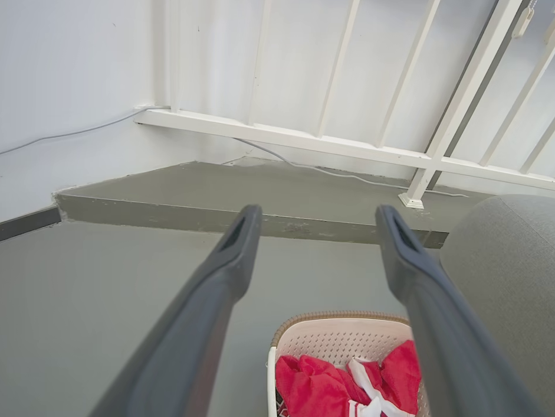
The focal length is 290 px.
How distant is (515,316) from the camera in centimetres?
47.0

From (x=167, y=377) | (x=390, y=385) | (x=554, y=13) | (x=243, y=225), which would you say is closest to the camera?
(x=167, y=377)

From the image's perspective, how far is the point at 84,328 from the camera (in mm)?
542

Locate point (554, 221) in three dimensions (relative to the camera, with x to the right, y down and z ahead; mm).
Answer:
(531, 26, 485)

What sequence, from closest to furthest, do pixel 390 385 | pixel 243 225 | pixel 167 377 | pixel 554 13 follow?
pixel 167 377 → pixel 243 225 → pixel 390 385 → pixel 554 13

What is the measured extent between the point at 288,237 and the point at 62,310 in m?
0.509

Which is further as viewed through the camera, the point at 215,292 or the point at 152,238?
the point at 152,238

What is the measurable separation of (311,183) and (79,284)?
25.98 inches

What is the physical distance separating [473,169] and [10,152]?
120.5 cm

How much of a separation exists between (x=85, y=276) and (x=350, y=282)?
1.936 ft

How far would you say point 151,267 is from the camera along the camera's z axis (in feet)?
2.204

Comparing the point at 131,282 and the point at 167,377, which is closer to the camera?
the point at 167,377

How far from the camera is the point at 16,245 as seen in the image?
658 mm

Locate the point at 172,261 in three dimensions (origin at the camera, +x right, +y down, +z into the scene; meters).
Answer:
(-0.240, 0.121, 0.694)

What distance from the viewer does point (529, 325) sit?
1.452ft

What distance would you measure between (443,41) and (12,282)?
1.278 meters

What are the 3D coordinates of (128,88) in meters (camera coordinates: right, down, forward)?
(-0.341, -0.274, 0.678)

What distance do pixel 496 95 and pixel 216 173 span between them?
3.305ft

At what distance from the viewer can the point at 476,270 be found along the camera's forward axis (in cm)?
57.1

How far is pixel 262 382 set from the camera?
0.513m

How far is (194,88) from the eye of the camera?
0.806 meters

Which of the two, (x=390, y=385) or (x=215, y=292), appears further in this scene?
(x=390, y=385)

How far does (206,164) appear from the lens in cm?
94.1
